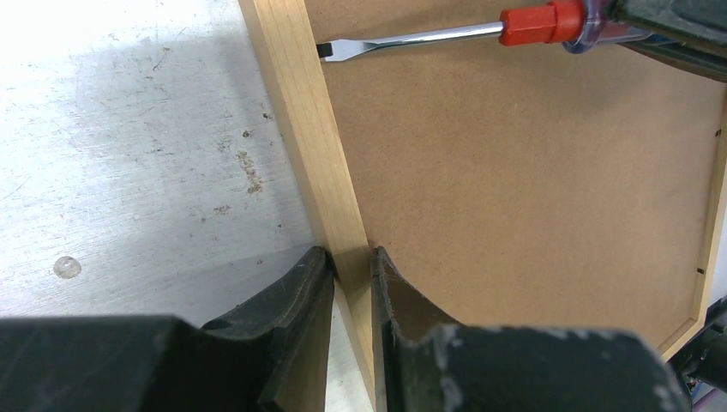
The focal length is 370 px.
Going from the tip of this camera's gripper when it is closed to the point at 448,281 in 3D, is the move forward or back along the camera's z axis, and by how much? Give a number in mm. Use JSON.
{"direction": "forward", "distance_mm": 37}

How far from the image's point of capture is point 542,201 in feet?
0.667

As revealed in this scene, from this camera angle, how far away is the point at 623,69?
207mm

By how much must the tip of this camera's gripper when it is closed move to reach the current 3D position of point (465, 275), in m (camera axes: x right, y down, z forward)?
(0.059, 0.017, 0.041)

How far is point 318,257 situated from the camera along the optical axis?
0.124 meters

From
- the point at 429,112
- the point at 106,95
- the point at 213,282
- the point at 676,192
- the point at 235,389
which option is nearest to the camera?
the point at 235,389

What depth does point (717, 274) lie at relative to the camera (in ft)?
1.255

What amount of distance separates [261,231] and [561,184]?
0.167 m

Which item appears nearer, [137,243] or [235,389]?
[235,389]

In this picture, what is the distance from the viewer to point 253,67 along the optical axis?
4.75 inches

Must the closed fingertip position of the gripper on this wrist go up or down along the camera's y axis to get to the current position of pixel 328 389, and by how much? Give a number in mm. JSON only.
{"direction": "down", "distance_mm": 67}

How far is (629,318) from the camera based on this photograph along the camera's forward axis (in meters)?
0.296

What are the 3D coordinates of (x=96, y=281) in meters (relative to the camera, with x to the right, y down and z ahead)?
(-0.084, 0.022, 0.116)

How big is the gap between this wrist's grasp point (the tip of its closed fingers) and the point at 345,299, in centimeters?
1.9

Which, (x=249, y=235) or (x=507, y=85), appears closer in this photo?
(x=249, y=235)

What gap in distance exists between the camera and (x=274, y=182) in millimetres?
135

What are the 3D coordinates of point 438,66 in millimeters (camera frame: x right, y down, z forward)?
(31, -59, 150)

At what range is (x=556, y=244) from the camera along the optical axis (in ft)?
0.727

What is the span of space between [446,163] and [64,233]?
0.141 m

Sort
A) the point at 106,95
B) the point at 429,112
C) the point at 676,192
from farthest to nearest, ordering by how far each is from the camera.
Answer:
1. the point at 676,192
2. the point at 429,112
3. the point at 106,95

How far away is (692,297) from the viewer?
348 millimetres

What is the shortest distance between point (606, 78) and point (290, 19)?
18.0 cm

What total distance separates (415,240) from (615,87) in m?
0.151

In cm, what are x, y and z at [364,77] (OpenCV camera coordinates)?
(0.1, -4.9, 13.7)

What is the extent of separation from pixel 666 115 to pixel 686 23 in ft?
0.571

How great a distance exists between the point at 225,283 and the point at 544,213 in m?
0.170

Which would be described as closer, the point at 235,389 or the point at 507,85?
the point at 235,389
